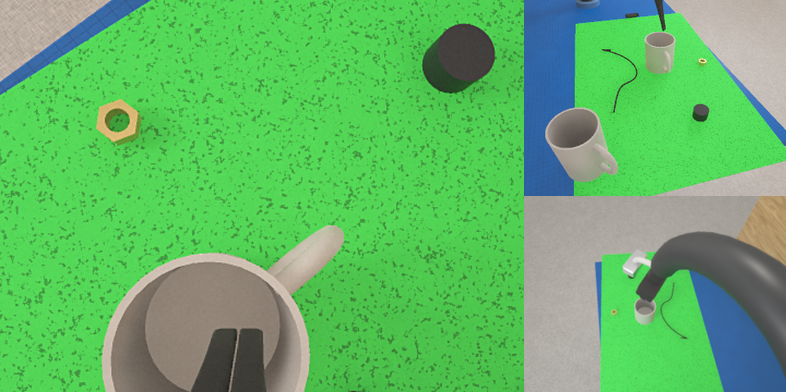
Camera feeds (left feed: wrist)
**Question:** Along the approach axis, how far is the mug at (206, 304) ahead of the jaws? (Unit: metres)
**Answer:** 0.098 m

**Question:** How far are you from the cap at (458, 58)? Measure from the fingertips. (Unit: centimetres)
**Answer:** 19.2 cm

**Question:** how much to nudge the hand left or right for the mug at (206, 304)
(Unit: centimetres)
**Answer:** Left 2.3 cm

